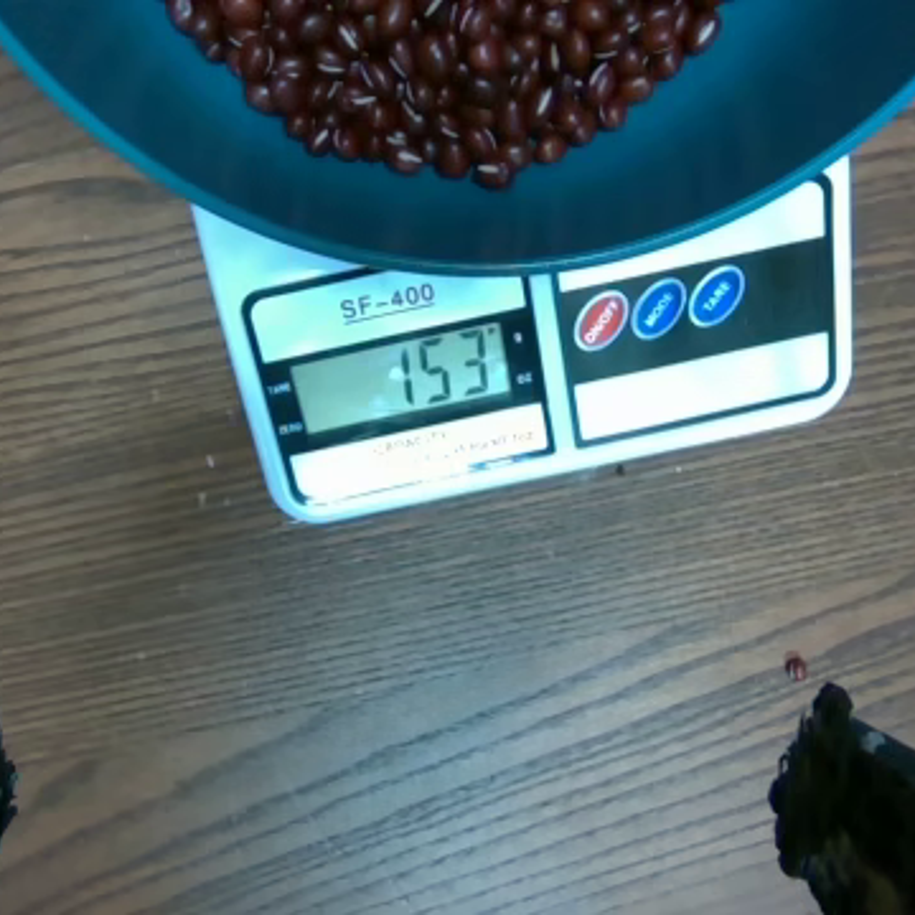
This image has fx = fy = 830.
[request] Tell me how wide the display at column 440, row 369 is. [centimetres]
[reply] 1.8 cm
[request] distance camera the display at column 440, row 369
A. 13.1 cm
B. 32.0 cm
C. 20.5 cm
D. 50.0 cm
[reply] C
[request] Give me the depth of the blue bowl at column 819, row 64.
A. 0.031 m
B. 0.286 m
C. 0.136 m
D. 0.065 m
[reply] C
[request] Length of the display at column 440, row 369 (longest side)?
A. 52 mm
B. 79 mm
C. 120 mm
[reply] A
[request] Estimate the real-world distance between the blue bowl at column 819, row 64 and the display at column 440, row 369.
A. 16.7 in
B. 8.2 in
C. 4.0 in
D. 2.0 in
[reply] C
